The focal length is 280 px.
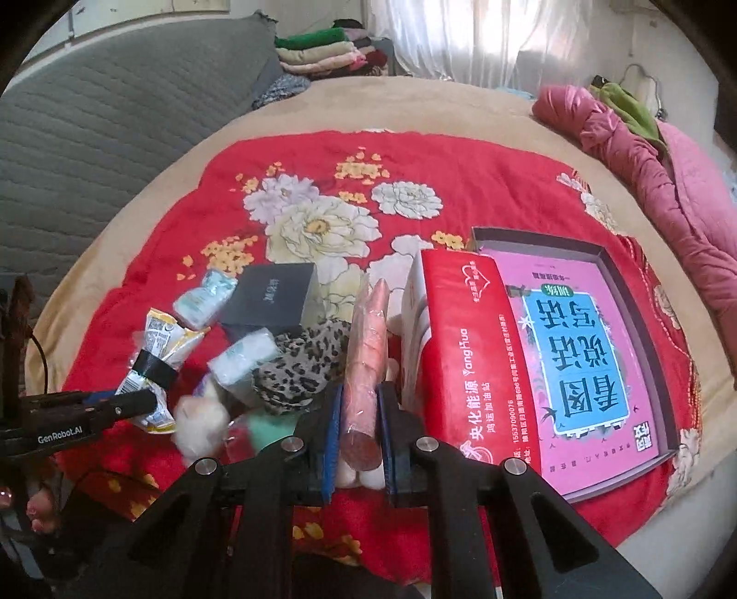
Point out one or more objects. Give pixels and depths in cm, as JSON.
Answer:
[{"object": "red tissue box", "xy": [465, 346], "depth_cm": 16.4}, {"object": "red floral blanket", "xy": [461, 174], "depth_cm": 44.6}, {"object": "pink plastic-wrapped roll", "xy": [366, 364], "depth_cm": 12.5}]

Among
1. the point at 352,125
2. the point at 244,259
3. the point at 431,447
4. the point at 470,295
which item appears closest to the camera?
the point at 431,447

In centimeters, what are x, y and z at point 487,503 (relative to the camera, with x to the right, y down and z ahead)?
(3.6, 5.5, 6.4)

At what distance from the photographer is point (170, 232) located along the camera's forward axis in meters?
0.383

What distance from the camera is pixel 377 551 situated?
0.163m

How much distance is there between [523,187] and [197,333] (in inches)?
20.94

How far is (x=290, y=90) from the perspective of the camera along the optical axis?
3.443ft

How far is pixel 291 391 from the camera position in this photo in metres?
0.168

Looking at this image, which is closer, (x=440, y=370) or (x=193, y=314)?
(x=440, y=370)

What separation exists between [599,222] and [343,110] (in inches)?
31.21

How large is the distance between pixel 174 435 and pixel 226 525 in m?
0.175

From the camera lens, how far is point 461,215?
0.379 meters

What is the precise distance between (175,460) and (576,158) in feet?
3.546

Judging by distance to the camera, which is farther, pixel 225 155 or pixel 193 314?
pixel 225 155

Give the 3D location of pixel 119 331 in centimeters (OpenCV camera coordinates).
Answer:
(-32.6, 2.1, 27.7)

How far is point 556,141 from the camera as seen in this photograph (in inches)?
25.53

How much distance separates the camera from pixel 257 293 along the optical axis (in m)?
0.234

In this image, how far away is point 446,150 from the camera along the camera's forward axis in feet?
1.627
